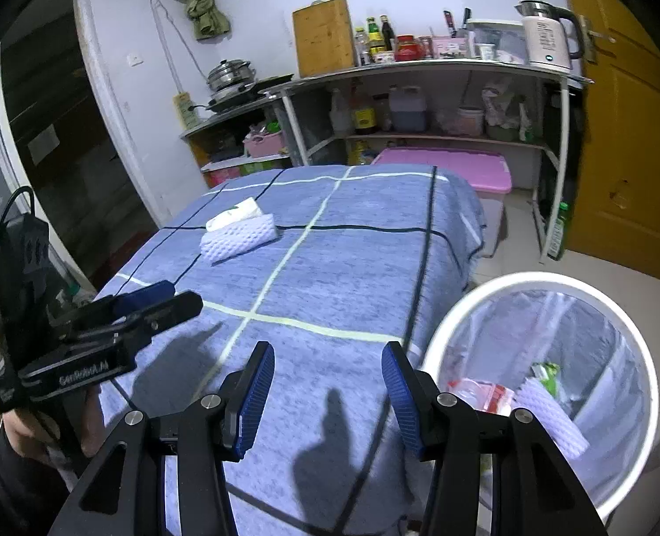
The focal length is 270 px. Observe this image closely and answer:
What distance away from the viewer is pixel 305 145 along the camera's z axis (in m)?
1.076

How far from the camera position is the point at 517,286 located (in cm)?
21.7

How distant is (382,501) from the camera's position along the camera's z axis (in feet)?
0.405

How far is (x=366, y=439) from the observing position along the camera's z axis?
152mm

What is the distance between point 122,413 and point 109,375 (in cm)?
18.0

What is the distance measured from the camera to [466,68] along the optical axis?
0.615 m

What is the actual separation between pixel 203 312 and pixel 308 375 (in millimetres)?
164

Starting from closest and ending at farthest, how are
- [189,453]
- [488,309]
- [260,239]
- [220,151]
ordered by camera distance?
[189,453]
[488,309]
[260,239]
[220,151]

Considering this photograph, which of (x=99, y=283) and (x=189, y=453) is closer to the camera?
(x=189, y=453)

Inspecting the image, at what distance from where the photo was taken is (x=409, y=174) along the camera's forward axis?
41.6 cm

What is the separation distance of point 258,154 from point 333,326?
111.8 centimetres

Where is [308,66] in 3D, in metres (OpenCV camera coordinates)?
(-0.100, -1.012, 1.082)

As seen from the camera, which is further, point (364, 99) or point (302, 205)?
point (364, 99)

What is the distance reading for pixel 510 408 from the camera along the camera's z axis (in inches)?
8.81

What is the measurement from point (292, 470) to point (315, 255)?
0.228 metres

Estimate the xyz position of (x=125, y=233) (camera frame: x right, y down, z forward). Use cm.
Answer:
(-218.7, -40.7, 228.7)

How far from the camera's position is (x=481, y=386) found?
23.7 cm

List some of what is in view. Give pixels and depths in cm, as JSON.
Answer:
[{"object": "table stand metal shelves", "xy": [445, 136], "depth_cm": 94.9}, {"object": "white bin", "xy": [543, 382], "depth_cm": 21.6}, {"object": "pink box", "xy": [481, 170], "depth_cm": 80.0}]
